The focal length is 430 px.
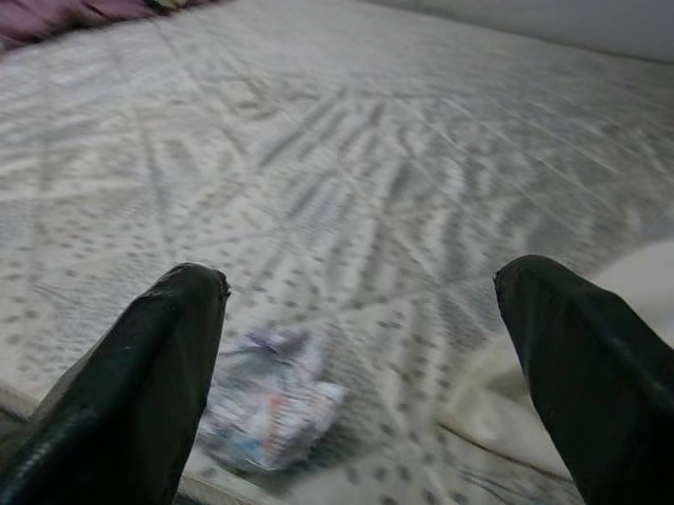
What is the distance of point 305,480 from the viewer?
0.722 feet

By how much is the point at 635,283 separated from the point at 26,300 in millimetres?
372

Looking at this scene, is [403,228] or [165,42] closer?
[403,228]

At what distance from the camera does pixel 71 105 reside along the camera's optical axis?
517 mm

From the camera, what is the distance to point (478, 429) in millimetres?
248

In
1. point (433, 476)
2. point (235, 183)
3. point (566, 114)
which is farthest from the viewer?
point (566, 114)

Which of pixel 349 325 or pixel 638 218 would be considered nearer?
pixel 349 325

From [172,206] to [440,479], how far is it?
0.981 feet

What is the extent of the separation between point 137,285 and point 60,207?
12.4 centimetres

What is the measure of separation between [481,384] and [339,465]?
9.9 cm

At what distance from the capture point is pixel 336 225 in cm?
39.0

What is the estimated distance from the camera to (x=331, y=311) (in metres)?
0.31

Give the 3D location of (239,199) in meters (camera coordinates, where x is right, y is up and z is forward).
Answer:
(-0.090, 0.046, 0.403)

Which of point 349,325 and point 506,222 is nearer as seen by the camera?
point 349,325

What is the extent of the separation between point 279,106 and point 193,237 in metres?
0.29

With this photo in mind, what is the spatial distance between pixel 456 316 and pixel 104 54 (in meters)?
0.67

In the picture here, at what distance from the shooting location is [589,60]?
100.5 cm

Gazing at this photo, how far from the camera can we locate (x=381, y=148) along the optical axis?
0.52 metres

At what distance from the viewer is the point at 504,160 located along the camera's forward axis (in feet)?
1.77

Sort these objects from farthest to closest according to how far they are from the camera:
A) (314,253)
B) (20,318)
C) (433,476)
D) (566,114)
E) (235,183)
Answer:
1. (566,114)
2. (235,183)
3. (314,253)
4. (20,318)
5. (433,476)

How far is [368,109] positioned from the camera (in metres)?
0.61

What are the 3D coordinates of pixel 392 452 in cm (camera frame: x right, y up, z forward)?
(3.1, -11.2, 23.6)

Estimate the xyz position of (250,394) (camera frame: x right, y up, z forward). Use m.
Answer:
(-0.045, -0.076, 0.227)
